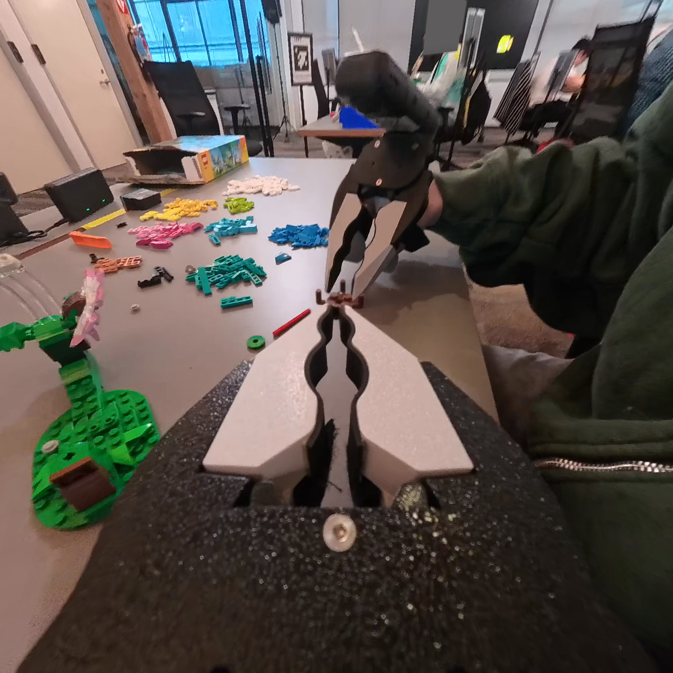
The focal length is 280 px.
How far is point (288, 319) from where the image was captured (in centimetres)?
27.7

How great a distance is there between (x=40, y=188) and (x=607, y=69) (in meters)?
5.407

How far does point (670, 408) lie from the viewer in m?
0.147

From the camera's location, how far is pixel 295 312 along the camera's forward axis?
0.287m

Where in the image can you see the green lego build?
[91, 437]

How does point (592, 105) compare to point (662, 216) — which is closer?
point (662, 216)

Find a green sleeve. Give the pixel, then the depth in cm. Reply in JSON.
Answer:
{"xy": [546, 204], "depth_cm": 28.2}

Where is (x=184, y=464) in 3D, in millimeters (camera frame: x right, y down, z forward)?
(-34, 29, 64)

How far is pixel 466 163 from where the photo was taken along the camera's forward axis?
3622 millimetres

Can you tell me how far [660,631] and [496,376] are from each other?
0.814 ft

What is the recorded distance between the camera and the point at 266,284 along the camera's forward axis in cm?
32.7

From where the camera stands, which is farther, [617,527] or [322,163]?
[322,163]

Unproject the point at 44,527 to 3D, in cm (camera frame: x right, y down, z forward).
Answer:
(-15.3, 10.0, 14.8)

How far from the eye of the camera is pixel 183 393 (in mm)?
213

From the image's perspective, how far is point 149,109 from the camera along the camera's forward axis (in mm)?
2915

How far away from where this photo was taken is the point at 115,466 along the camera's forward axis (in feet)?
0.544

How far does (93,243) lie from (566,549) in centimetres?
55.8

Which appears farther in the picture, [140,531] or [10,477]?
[10,477]

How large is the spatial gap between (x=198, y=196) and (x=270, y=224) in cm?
24.1
